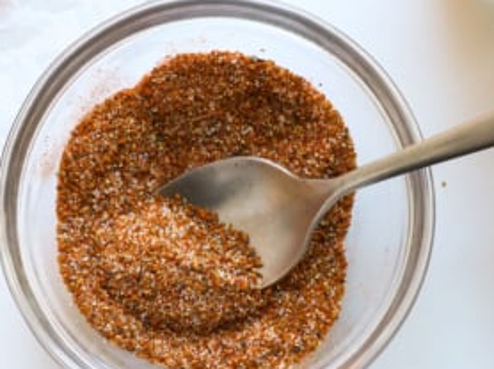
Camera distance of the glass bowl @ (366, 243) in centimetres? Approx. 43.4 cm.
